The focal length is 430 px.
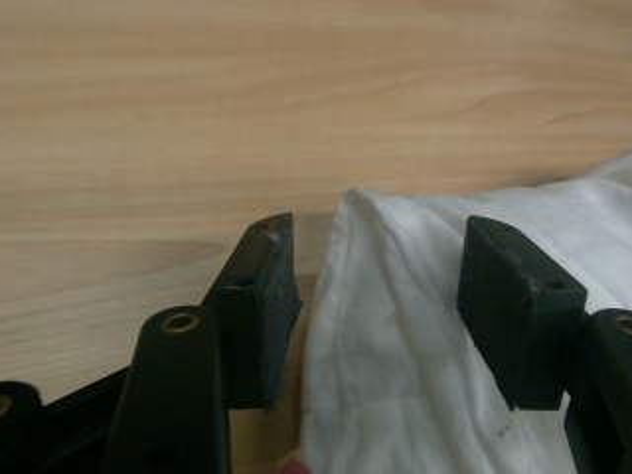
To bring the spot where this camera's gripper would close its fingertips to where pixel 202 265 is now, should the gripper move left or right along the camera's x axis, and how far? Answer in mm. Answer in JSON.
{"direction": "left", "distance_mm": 51}

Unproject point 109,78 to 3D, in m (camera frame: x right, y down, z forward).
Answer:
(-0.075, -0.058, 0.161)

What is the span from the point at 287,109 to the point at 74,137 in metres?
0.076

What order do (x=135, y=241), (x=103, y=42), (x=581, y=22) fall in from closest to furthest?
1. (x=135, y=241)
2. (x=103, y=42)
3. (x=581, y=22)

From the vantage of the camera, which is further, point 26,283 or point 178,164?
point 178,164

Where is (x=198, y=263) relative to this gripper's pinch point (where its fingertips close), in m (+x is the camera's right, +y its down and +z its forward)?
(-0.052, 0.001, 0.022)

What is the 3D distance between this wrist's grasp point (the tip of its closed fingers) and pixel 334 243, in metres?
0.029

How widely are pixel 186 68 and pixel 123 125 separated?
0.037 m

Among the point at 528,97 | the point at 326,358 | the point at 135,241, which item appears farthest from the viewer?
the point at 528,97

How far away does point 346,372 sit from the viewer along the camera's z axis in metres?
0.111

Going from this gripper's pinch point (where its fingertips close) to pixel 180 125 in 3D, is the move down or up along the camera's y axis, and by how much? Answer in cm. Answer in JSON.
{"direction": "up", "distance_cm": 4.8}

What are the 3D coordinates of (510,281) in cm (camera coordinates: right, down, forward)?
(3.8, 0.9, 8.1)

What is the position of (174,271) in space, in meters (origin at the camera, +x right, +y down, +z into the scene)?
(-0.042, 0.010, 0.132)

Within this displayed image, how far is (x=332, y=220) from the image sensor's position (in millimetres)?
148

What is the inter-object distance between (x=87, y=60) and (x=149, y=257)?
8.4 centimetres

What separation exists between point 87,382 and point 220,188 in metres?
0.070

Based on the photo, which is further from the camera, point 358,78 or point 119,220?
point 358,78

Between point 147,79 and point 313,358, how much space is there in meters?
0.123

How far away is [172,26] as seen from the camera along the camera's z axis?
0.593 feet

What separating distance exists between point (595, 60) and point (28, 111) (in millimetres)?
293

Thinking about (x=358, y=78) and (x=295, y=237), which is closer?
(x=295, y=237)

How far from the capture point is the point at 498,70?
0.727 ft

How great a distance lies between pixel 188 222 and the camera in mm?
141

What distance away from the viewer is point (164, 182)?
0.478ft

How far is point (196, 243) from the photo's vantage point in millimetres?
138

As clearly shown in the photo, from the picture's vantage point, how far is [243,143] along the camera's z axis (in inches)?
6.33

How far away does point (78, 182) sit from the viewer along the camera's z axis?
139mm
